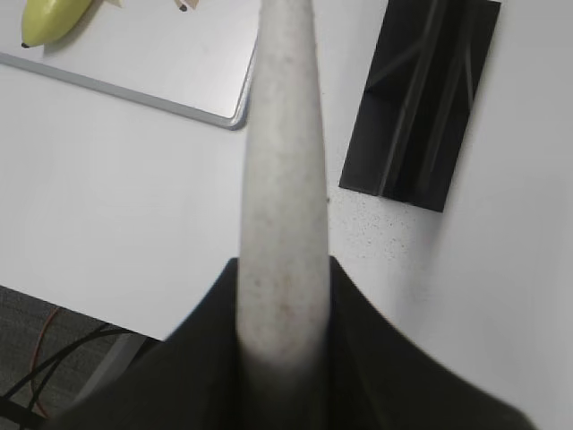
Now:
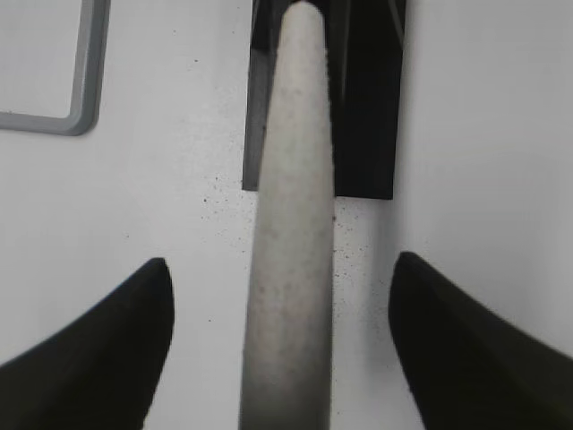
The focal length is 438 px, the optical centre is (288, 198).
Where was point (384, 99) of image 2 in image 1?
[450, 144]
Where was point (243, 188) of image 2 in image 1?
[339, 186]
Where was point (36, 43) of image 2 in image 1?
[218, 64]
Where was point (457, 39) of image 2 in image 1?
[509, 111]
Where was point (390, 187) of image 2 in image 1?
[443, 204]
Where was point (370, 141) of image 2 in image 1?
[434, 171]
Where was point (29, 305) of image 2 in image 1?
[181, 237]
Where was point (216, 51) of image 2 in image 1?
[338, 89]
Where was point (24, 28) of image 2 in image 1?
[211, 52]
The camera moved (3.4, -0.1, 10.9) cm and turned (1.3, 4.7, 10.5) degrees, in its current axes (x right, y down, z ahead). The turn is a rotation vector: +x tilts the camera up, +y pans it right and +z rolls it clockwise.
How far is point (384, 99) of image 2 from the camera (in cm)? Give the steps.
Same point in image 1: (450, 144)
Lens distortion: small
With the camera's turn undone = (450, 144) rotated by (-1.3, -4.7, -10.5) degrees = (399, 131)
Shift in y = 131 - 99 = 32 px
Pixels from centre = 131 - 198 = -67 px
Depth = (focal length * move down - pixels from centre * move ahead) / shift = (438 * (-0.1) - (-67) * 10.9) / 32 = (-43.8 - (-730.3)) / 32 = 686.5 / 32 = 21.5 cm
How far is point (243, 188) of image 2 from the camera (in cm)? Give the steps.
Same point in image 1: (339, 186)
Lens distortion: small
With the camera's turn undone = (339, 186) rotated by (-1.3, -4.7, -10.5) degrees = (301, 190)
Shift in x = 301 - 243 = 58 px
Pixels from centre = 301 - 288 = 13 px
Depth = (focal length * move right - pixels from centre * move ahead) / shift = (438 * 3.4 - 13 * 10.9) / 58 = (1489.2 - 141.7) / 58 = 1347.5 / 58 = 23.2 cm
